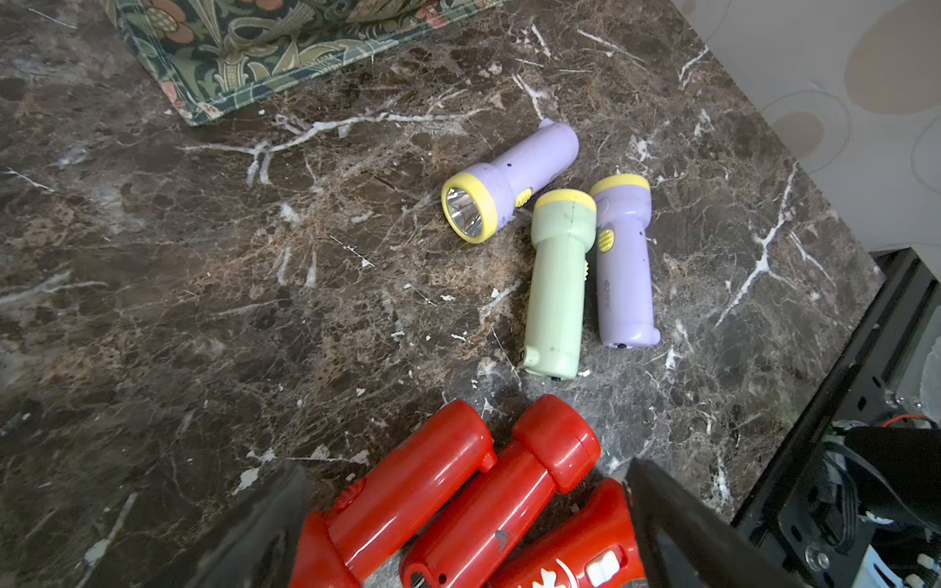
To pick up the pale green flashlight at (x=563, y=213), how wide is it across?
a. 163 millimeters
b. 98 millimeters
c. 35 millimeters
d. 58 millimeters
c
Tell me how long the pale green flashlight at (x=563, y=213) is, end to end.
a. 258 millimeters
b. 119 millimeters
b
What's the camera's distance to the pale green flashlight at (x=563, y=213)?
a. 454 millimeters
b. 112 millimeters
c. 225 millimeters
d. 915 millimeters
c
